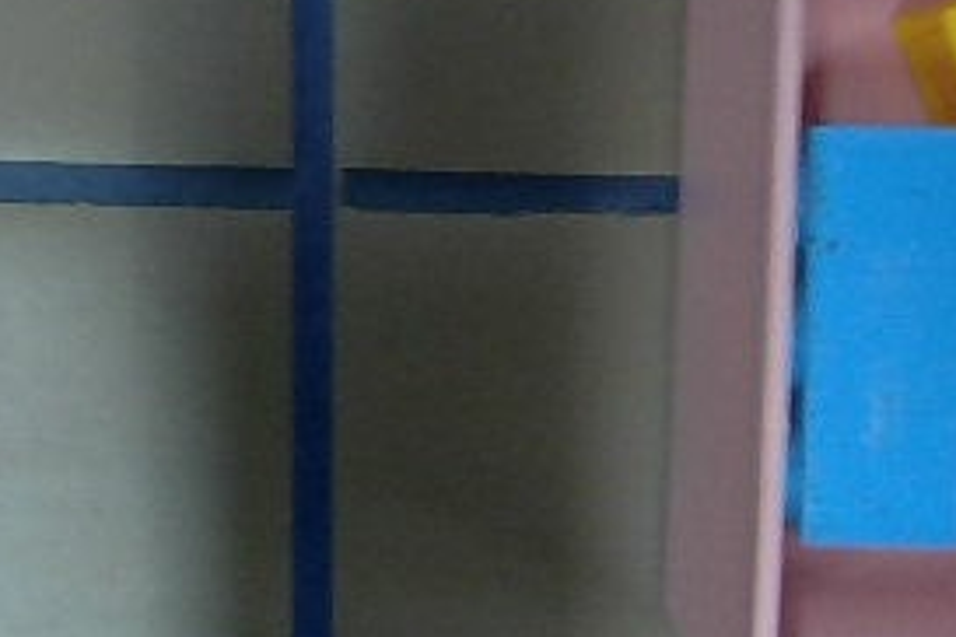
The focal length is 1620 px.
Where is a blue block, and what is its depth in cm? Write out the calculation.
Position in the image: (891, 190)
Edge pixels: (877, 548), (892, 129)
Size in pixels = √((892 - 877)² + (548 - 129)²) = 419 px
Physical size ≈ 9.5 cm
Distance = focal length × physical size / size in pixels = 1620 × 9.5 / 419 = 36.7 cm
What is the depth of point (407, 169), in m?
0.399
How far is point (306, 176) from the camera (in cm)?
39.8
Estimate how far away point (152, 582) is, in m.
0.404
